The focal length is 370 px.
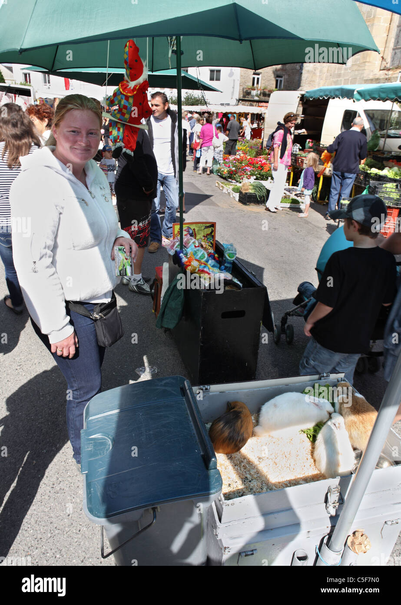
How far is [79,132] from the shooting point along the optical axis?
1872 millimetres

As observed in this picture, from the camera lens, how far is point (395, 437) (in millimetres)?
2027

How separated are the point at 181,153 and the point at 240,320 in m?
1.41

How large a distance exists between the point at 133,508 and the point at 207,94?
42.4 m

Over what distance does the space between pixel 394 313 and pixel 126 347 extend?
2624 mm

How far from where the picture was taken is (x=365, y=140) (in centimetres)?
820

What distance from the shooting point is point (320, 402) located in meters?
2.25

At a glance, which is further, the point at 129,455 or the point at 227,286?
the point at 227,286

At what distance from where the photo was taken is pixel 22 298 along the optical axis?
14.5ft

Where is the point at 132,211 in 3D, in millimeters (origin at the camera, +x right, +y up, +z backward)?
(-827, 1098, -4500)

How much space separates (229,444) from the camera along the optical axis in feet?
6.72

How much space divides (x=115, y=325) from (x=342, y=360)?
1771 mm

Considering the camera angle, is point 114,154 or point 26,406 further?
point 114,154

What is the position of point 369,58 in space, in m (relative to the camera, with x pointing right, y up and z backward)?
(7.93, 11.40, -17.38)

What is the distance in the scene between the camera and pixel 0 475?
2.54 metres

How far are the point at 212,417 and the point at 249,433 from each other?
11.8 inches

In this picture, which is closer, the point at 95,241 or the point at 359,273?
the point at 95,241

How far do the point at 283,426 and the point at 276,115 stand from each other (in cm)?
1543

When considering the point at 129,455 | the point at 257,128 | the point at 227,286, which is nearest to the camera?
the point at 129,455

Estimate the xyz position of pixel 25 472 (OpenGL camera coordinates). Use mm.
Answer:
(-1215, -1175, -2576)

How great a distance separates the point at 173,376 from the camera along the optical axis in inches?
80.3

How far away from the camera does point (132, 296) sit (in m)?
5.07

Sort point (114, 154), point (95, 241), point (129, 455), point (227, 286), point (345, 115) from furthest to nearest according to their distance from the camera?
1. point (345, 115)
2. point (114, 154)
3. point (227, 286)
4. point (95, 241)
5. point (129, 455)
